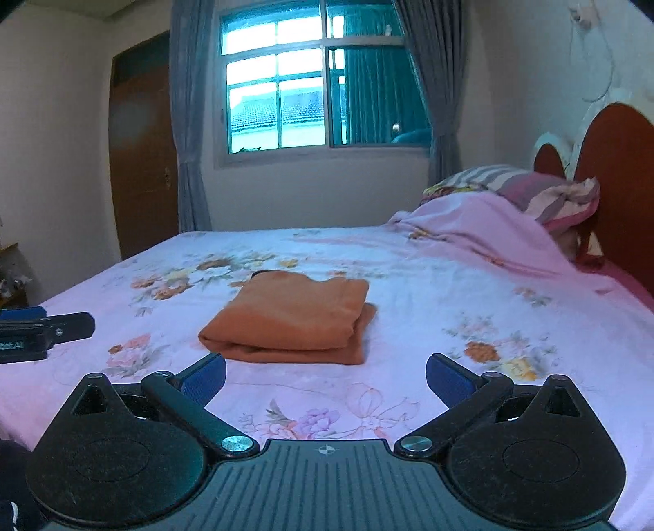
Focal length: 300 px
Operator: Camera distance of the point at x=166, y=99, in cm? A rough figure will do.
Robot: 190 centimeters
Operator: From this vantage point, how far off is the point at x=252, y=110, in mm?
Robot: 2032 millimeters
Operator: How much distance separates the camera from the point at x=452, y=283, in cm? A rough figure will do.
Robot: 69 centimeters
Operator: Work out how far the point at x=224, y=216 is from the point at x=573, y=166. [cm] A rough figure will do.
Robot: 221 centimeters
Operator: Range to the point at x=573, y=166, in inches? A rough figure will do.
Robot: 33 inches
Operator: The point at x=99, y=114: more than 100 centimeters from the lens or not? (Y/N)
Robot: Y
